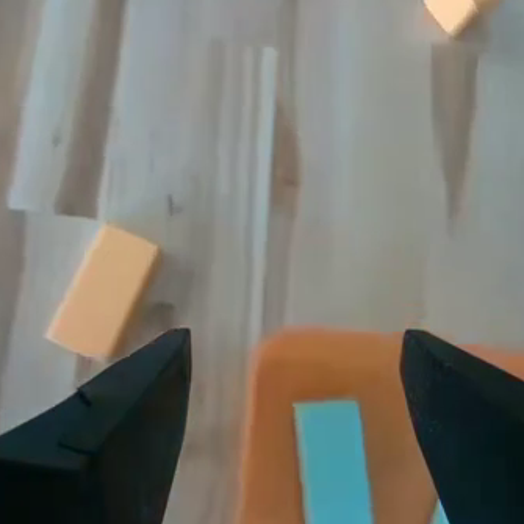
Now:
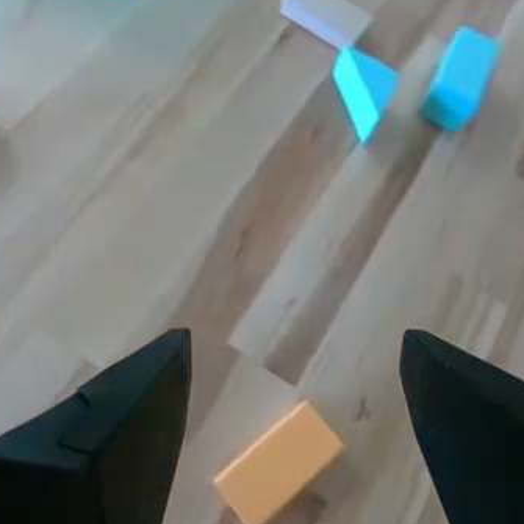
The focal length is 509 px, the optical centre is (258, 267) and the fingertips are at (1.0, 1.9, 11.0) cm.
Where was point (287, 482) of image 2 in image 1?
[117, 303]
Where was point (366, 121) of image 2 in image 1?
out of view
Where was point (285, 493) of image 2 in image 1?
[120, 314]
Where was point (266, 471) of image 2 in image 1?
[92, 303]
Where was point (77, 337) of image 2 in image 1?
out of view
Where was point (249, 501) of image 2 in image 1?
[90, 336]
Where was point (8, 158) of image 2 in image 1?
out of view
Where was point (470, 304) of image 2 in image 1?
[238, 64]
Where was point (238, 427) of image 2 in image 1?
[56, 280]
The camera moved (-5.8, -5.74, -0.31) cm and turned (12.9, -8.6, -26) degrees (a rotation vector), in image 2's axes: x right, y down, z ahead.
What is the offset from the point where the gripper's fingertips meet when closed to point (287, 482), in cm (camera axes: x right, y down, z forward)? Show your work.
Same point in image 1: (117, 303)
Lens distortion: small
Corrected for the turn = (117, 303) rotated by (-12.9, 8.6, 26) degrees = (165, 366)
Shift in x = 165 - 287 = -122 px
Pixels from centre = 165 - 258 = -93 px
Depth = (focal length * move right - pixels from centre * move ahead) / shift = (509 * (-5.8) - (-93) * (-0.31)) / (-122) = (-2952.2 - 28.83) / (-122) = -2981.03 / (-122) = 24.4 cm
Right of the camera = (x - centre x) * depth / focal length = (287 - 258) * 24.4 / 509 = 1.4 cm
Down from the camera = (y - centre y) * depth / focal length = (482 - 267) * 24.4 / 509 = 10.3 cm
Offset = (right, down, depth) - fingertips = (1.4, 10.3, 24.4) - (1.0, 1.9, 11.0) = (0.4, 8.4, 13.4) cm
Is that point where the fingertips would close? no
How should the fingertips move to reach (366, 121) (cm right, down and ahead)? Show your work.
Same point in image 1: out of view, so can't triangulate
Depth by eye: about 32.1 cm
Right of the camera = (x - centre x) * depth / focal length = (366 - 258) * 32.1 / 509 = 6.8 cm
Down from the camera = (y - centre y) * depth / focal length = (121 - 267) * 32.1 / 509 = -9.2 cm
Offset = (right, down, depth) - fingertips = (6.8, -9.2, 32.1) - (1.0, 1.9, 11.0) = (5.8, -11.1, 21.1) cm
Is that point where the fingertips would close? no
